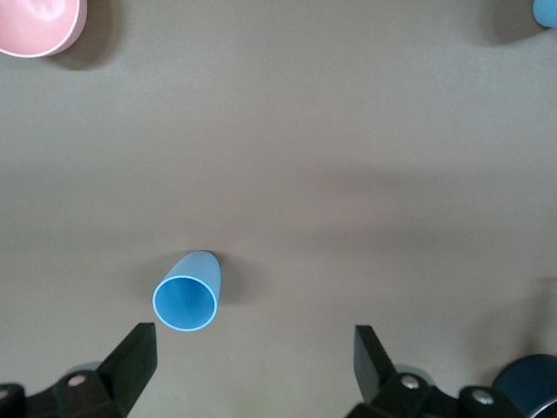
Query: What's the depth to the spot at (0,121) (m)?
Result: 0.444 m.
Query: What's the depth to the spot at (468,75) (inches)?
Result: 17.4 in.
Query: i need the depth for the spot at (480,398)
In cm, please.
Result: 9.4 cm.
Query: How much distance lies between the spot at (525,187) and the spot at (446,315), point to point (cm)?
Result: 23.1 cm.
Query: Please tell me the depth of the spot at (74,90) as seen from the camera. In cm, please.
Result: 43.5 cm.
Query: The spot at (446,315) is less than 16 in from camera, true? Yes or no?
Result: No.
